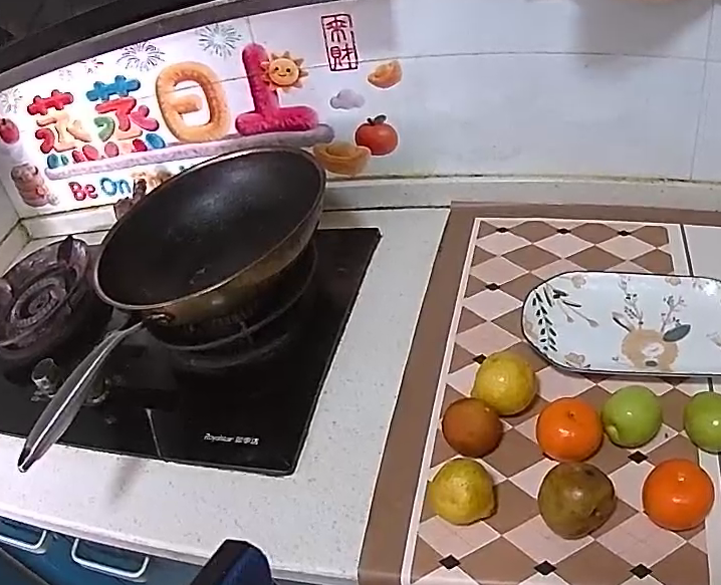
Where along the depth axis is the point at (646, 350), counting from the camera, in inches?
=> 24.0
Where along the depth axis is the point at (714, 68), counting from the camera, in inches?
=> 25.7
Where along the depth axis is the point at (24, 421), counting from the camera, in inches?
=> 30.1
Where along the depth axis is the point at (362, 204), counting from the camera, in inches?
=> 36.9
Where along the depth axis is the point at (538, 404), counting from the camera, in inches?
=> 23.6
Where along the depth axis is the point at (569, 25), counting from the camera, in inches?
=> 26.8
